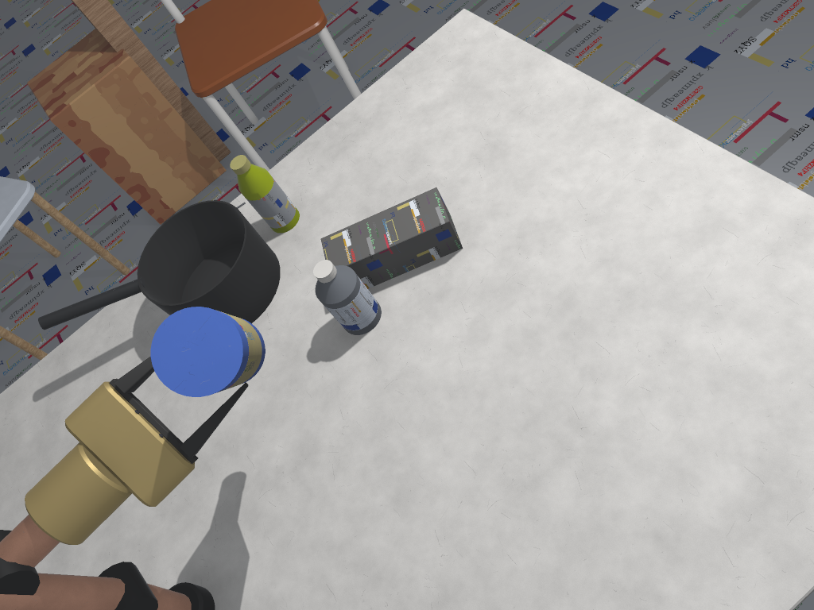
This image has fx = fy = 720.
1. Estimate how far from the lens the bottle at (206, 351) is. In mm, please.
607
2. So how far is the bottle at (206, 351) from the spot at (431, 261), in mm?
558
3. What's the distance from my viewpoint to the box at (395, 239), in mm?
1068
